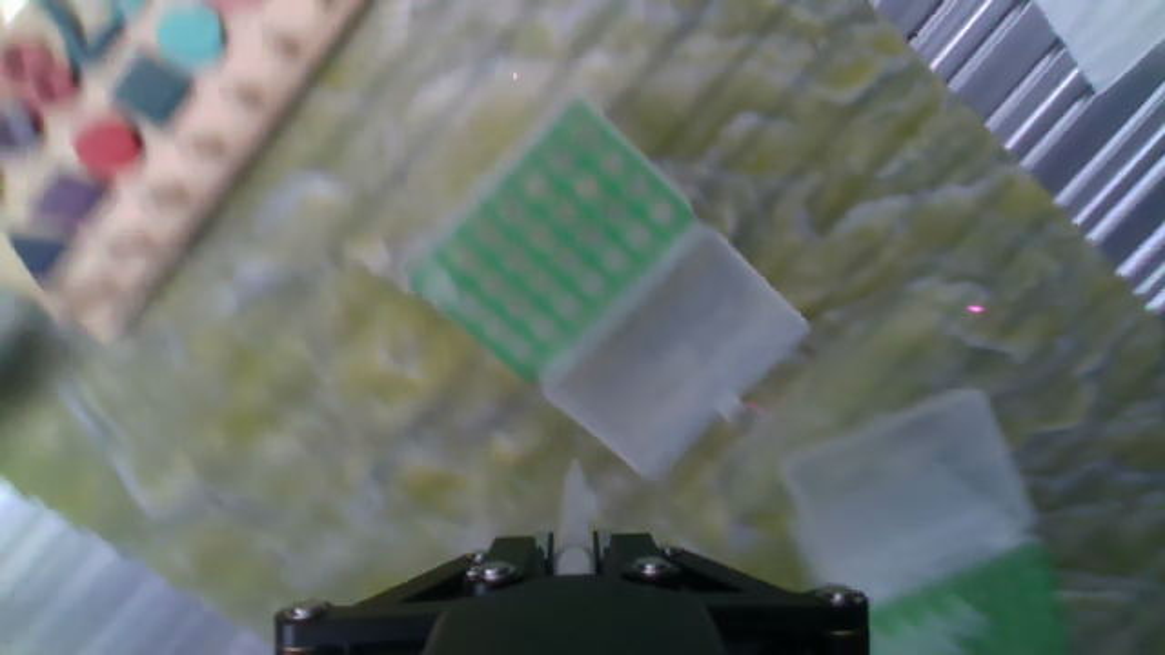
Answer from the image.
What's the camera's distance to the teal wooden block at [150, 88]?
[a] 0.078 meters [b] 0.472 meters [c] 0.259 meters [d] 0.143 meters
b
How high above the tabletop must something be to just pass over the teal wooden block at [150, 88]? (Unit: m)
0.015 meters
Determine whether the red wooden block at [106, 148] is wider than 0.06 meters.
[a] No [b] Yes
a
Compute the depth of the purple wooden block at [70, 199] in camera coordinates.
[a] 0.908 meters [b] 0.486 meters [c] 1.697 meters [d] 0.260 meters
b
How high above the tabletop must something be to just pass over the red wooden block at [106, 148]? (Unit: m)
0.015 meters
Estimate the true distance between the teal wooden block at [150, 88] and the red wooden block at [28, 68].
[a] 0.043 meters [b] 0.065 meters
b
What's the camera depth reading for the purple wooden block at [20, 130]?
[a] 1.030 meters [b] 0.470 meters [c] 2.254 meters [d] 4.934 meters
b
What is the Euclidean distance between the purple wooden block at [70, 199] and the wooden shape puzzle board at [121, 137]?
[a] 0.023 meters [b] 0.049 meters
b
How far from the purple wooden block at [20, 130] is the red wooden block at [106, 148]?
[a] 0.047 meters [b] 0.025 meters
a
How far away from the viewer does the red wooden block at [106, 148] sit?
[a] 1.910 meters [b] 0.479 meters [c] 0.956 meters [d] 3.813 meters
b
